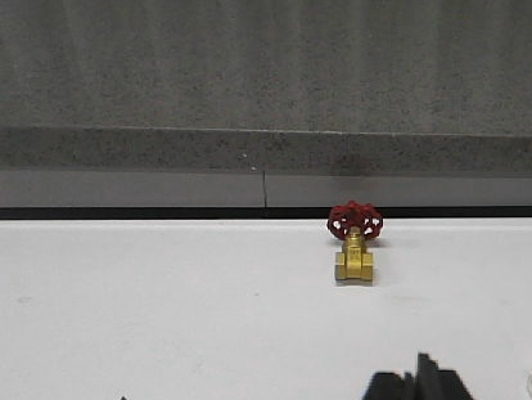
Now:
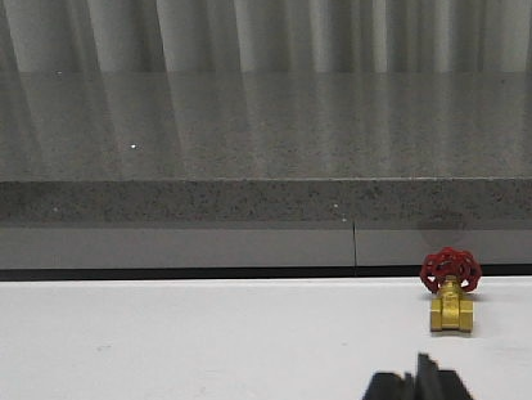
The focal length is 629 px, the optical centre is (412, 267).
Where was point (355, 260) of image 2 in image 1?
[263, 201]
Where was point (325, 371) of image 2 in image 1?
[239, 322]
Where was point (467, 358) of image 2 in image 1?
[367, 307]
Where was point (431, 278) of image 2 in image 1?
[336, 226]
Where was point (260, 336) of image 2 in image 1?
[176, 285]
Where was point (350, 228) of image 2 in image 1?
[258, 173]
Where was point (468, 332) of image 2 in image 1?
[369, 281]
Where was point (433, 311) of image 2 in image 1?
[338, 264]
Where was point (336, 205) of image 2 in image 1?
[244, 154]
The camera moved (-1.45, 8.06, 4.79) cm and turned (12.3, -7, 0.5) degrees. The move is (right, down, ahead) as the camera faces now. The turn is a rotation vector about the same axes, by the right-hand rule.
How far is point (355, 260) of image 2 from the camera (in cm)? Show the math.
Same point in image 1: (263, 201)
Lens distortion: small
With the camera's turn undone = (263, 201) rotated by (-12.3, 7, -0.5) degrees = (342, 338)
Disparity in y = 338 - 260 = 78 px
Pixels from centre = 338 - 267 = 71 px
Depth = (focal length * move down - pixels from centre * move ahead) / disparity = (629 * 8.06 - 71 * 4.79) / 78 = (5069.74 - 340.09) / 78 = 4729.65 / 78 = 60.6 cm
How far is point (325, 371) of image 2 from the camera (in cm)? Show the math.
Same point in image 1: (239, 322)
Lens distortion: small
With the camera's turn undone = (239, 322) rotated by (-12.3, 7, -0.5) degrees = (315, 461)
Disparity in y = 461 - 371 = 90 px
Pixels from centre = 461 - 267 = 194 px
Depth = (focal length * move down - pixels from centre * move ahead) / disparity = (629 * 8.06 - 194 * 4.79) / 90 = (5069.74 - 929.26) / 90 = 4140.48 / 90 = 46.0 cm
